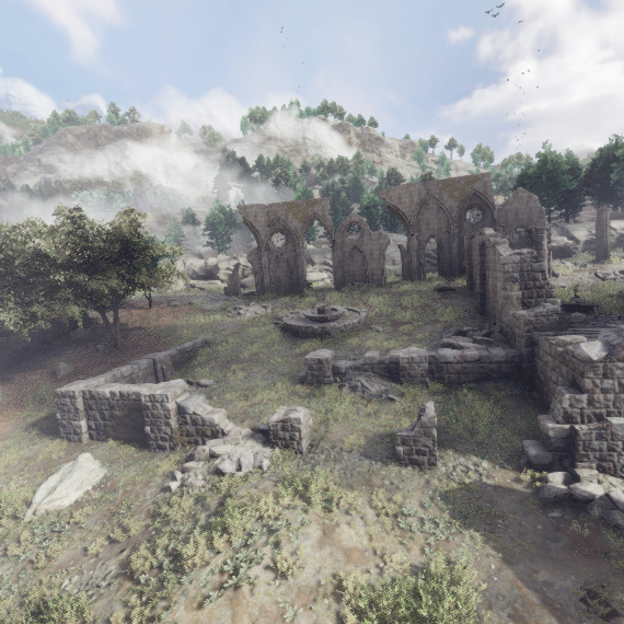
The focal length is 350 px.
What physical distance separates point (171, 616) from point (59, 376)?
1995 centimetres

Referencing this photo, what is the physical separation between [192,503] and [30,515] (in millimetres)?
5783

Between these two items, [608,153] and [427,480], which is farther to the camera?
[608,153]

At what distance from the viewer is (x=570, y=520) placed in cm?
953

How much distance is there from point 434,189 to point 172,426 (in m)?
31.7

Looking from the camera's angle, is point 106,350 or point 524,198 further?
point 524,198

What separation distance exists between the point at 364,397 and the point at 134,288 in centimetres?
1827

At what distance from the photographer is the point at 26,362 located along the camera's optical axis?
24.9m

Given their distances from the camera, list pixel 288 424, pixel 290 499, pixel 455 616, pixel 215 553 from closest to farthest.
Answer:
pixel 455 616 → pixel 215 553 → pixel 290 499 → pixel 288 424

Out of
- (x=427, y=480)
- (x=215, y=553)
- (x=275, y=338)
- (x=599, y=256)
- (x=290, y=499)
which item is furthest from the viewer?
(x=599, y=256)

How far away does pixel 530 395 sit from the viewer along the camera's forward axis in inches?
576

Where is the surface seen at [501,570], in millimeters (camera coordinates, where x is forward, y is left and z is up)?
(8478, -4604, -6257)

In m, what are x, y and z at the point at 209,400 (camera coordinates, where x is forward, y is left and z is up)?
(17.59, 5.06, -4.36)

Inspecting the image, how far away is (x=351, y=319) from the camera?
2583cm

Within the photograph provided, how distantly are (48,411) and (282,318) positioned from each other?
14594 millimetres

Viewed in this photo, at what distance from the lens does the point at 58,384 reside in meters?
20.6

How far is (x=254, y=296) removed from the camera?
38535 mm

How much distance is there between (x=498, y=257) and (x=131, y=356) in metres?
24.4

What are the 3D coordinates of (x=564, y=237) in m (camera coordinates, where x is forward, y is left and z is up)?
(42.86, -31.52, 9.39)

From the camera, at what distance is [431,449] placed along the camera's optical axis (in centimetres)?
1159

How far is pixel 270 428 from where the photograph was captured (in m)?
13.1

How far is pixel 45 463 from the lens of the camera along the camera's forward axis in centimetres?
1469
